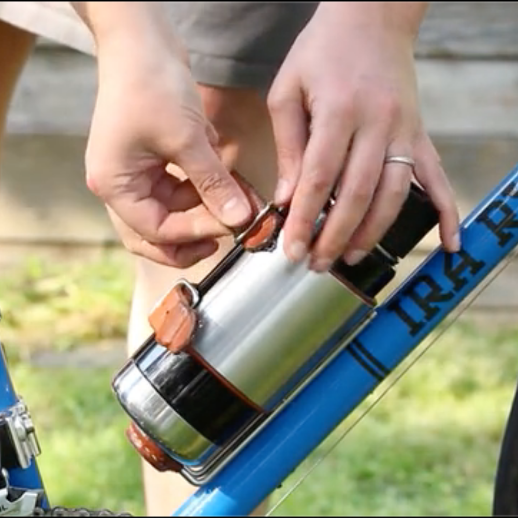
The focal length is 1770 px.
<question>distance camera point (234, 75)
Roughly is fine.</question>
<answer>54 inches</answer>
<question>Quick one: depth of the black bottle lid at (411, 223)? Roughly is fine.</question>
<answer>43 inches</answer>
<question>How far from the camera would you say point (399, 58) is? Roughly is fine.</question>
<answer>41 inches</answer>
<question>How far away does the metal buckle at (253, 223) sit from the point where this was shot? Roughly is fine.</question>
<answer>42 inches</answer>
